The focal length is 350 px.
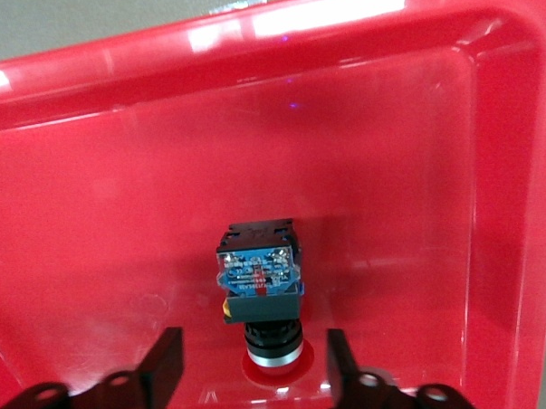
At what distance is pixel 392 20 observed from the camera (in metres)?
0.122

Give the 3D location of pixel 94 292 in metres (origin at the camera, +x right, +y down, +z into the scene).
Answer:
(-0.104, 0.051, 0.203)

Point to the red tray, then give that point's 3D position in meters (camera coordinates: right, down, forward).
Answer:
(92, 171), at (-0.087, -0.016, 0.170)

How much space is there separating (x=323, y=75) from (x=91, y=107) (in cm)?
10.1

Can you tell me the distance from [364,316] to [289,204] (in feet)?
0.266

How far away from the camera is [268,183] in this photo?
6.56 inches

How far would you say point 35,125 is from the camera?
0.162 meters

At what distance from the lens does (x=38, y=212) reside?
0.183 metres

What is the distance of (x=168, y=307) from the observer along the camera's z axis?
204mm

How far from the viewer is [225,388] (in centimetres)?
23.1

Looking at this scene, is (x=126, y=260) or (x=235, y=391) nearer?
(x=126, y=260)

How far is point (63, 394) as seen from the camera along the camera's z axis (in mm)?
103

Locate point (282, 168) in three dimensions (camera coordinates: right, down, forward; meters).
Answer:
(0.005, -0.017, 0.163)

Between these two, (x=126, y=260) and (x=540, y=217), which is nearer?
(x=540, y=217)

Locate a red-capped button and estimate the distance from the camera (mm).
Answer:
[260,285], 155 mm

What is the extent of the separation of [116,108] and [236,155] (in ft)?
0.185

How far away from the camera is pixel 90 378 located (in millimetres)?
235

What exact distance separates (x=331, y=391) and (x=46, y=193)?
0.164 meters

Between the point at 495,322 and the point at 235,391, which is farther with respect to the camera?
the point at 235,391
